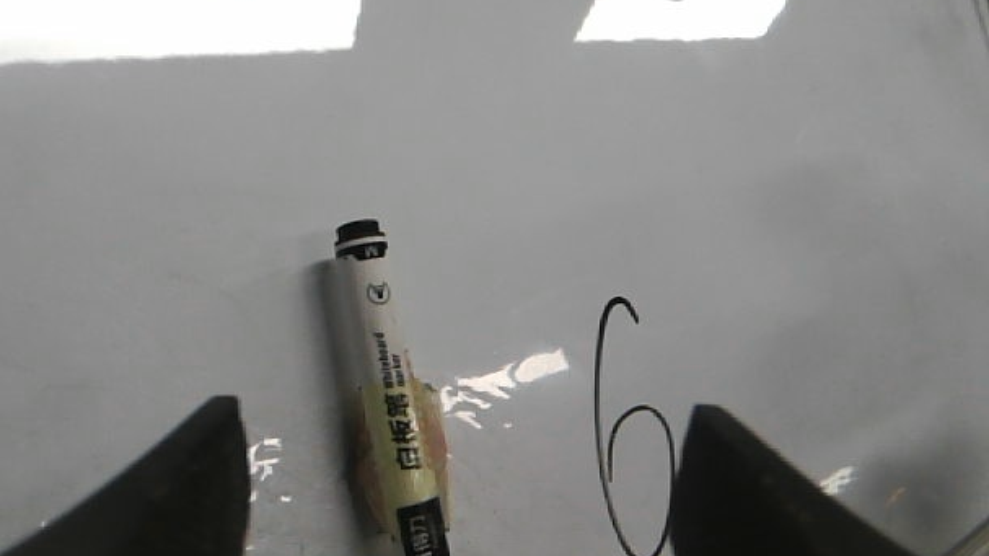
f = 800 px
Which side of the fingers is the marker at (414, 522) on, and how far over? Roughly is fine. 13 mm left.
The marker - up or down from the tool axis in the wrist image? Down.
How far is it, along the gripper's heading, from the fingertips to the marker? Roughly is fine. About 79 mm.
